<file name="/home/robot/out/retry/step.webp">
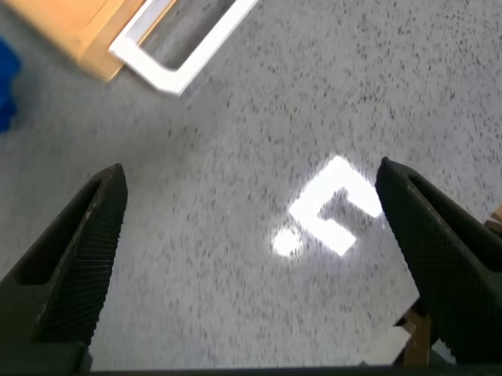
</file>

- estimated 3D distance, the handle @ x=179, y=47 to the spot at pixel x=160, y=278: 21 centimetres
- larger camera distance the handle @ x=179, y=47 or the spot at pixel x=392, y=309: the spot at pixel x=392, y=309
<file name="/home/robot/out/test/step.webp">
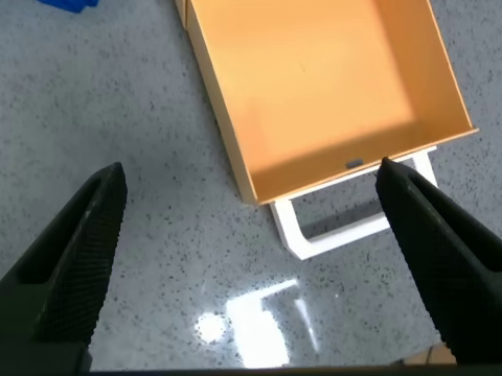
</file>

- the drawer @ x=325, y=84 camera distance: 34 centimetres
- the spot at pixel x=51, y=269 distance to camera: 8 centimetres
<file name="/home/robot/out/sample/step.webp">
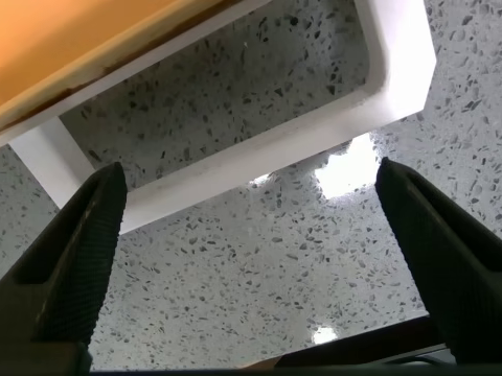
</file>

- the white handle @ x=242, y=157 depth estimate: 12 centimetres
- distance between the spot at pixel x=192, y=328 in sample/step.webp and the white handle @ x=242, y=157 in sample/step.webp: 13 centimetres
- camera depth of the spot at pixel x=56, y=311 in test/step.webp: 7 centimetres
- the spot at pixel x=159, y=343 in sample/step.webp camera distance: 21 centimetres
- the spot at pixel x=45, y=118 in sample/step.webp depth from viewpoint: 11 centimetres
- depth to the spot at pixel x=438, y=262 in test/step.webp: 9 centimetres
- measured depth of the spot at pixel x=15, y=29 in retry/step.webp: 27 centimetres
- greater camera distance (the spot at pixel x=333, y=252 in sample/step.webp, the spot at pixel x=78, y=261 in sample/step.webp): the spot at pixel x=333, y=252 in sample/step.webp
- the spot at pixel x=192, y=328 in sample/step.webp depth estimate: 20 centimetres
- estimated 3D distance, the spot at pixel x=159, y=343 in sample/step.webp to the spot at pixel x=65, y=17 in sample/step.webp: 18 centimetres
